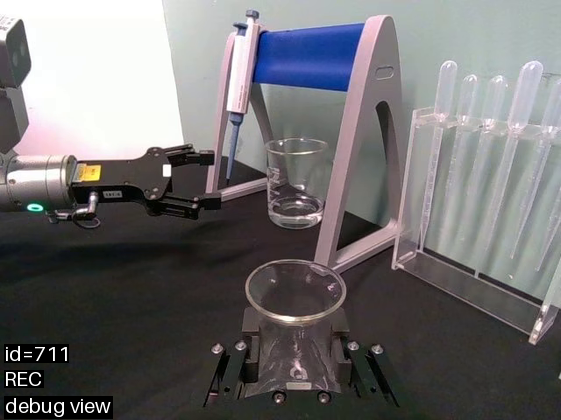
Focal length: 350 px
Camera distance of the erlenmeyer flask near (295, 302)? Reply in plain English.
164 millimetres or so.
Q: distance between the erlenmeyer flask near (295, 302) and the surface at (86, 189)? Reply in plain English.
Roughly 274 millimetres in a straight line.
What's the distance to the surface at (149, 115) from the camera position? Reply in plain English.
It's roughly 991 millimetres from the lens.
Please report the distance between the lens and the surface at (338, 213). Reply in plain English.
Depth: 376 millimetres.
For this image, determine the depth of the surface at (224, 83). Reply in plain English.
The surface at (224, 83) sits about 505 millimetres away.
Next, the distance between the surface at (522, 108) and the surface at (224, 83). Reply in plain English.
The distance is about 373 millimetres.
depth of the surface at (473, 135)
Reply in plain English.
Around 353 millimetres.
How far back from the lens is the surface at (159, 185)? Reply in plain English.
353 millimetres or so.
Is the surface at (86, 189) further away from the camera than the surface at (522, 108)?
Yes.
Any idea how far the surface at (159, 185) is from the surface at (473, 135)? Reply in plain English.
Around 327 millimetres, point to point.
